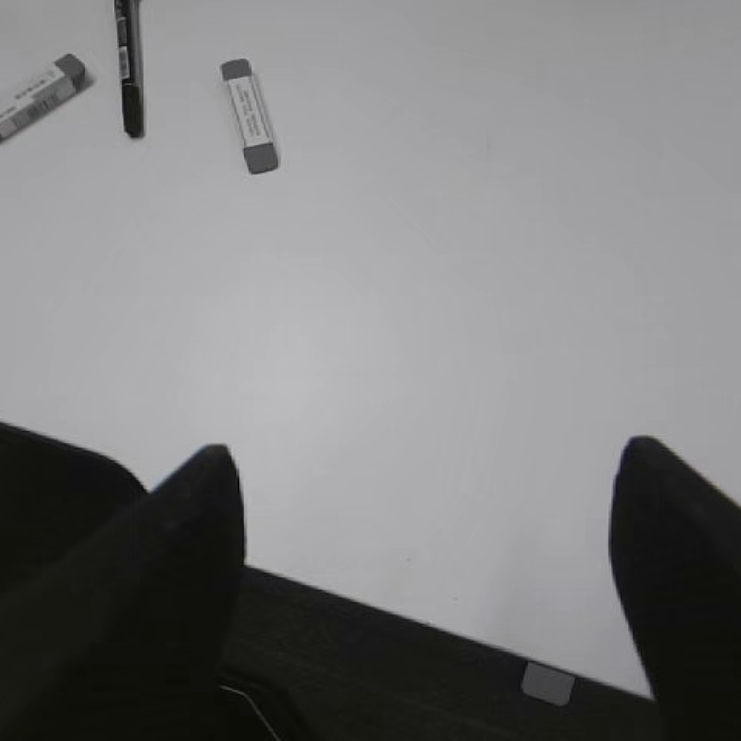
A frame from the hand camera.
In this picture, the black pen near <130, 70> is left of the gripper or right?
Answer:
Left.
The grey-and-white eraser near <40, 93> sits on which side of the fingers, left or right?
Answer:
Left.
How deep is the grey-and-white eraser near <40, 93> relative to the fingertips, in the gripper's pointing direction (m)?
Answer:
About 0.306 m.
How far must the jaws travel forward to reach the level of the black pen near <130, 70> (m)?
Answer:
About 0.321 m.
Am I supposed to move up or down in my camera frame to point at the grey-and-white eraser near <40, 93>?
Answer:
Up.
